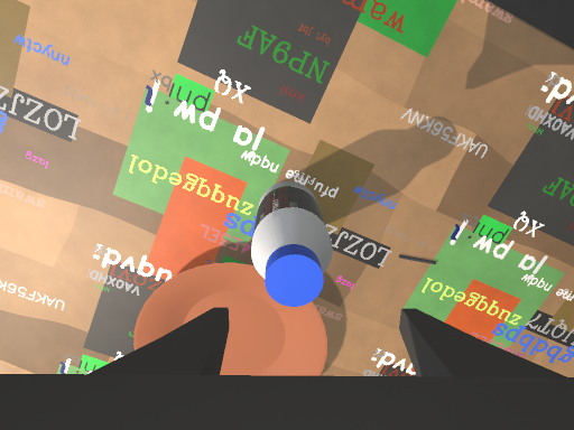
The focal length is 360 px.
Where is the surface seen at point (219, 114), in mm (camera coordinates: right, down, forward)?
(-51, -75, 271)

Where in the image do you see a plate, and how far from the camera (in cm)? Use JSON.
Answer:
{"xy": [251, 320], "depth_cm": 32.4}

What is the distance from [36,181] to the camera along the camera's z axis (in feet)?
0.932

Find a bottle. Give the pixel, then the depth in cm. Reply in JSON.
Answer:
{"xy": [290, 244], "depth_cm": 19.2}

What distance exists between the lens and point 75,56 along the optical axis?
10.10 inches

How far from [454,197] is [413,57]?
4.50 inches

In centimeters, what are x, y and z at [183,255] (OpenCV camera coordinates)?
(-8.8, 3.5, 30.7)

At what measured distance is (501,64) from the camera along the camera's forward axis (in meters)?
0.264

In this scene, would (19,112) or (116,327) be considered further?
(116,327)

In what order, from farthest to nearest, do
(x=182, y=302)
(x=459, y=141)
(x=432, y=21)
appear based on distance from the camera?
(x=182, y=302) → (x=459, y=141) → (x=432, y=21)

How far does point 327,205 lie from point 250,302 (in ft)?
0.358

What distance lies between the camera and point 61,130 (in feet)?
0.893

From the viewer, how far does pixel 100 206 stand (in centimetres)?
29.2

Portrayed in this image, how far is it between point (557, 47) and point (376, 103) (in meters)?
0.134

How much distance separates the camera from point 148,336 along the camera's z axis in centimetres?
31.1

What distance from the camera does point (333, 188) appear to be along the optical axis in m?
0.291

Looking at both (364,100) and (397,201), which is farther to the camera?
(397,201)

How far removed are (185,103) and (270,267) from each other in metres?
0.153

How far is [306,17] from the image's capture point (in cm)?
25.2
